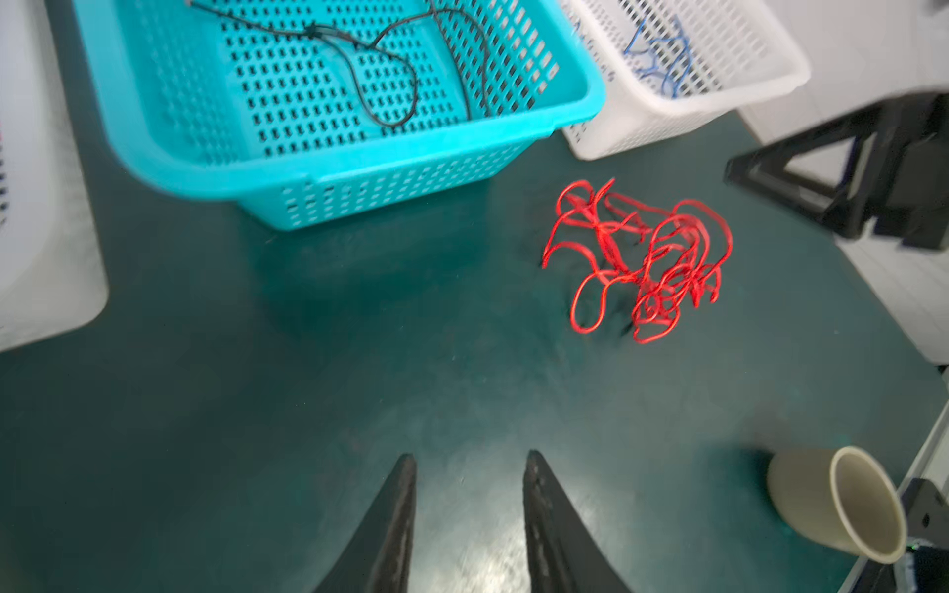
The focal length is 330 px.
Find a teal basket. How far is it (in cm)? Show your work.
Pixel: (360, 153)
Edge pixels: (101, 114), (595, 114)
Apparent span = 595 - 101 = 494 px
True span ≈ 23.9 cm
Depth = focal length * true span / apparent span = 330 * 23.9 / 494 = 16.0 cm
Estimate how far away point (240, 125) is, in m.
0.249
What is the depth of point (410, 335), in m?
0.238
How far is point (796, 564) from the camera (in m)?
0.261
